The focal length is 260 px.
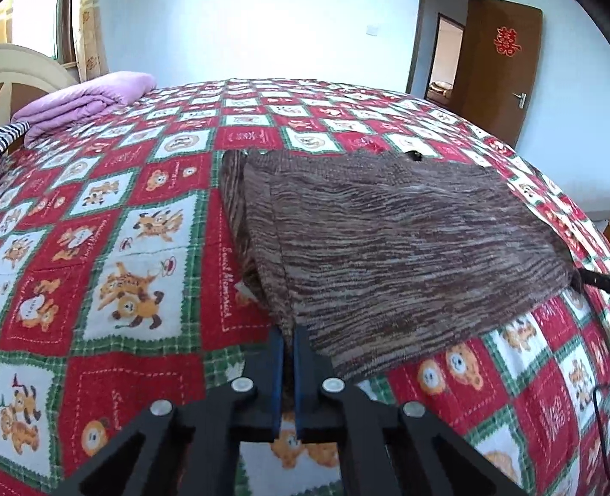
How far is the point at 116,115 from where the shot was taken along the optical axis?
53.8cm

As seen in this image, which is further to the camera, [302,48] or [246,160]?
[302,48]

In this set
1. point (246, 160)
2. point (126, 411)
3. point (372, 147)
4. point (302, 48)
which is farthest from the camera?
point (302, 48)

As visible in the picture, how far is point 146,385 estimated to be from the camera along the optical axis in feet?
0.341

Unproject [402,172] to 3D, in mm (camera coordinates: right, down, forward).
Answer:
(111, -86, 274)

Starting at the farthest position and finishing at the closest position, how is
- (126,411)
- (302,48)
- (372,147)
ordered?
1. (302,48)
2. (372,147)
3. (126,411)

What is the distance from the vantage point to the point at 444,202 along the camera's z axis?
0.808ft

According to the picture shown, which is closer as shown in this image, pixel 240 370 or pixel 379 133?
pixel 240 370

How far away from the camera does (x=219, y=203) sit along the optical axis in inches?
8.95

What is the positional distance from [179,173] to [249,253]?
17.3 cm

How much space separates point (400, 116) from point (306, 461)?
29.21 inches

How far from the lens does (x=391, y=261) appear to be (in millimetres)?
172

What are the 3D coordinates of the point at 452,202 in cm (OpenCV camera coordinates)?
(16.0, -5.1, 25.0)

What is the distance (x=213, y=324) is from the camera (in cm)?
13.8

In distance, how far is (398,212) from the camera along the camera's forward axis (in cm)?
21.5

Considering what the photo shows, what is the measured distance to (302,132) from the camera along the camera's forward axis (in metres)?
0.403

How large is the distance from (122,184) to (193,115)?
0.291 meters

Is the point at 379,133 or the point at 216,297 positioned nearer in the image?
the point at 216,297

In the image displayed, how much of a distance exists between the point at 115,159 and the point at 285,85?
750 millimetres

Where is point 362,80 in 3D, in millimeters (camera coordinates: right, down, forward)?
(514, -1443, 1876)

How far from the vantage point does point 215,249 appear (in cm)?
18.2

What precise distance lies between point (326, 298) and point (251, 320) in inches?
1.75

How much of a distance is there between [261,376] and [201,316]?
3.10 inches
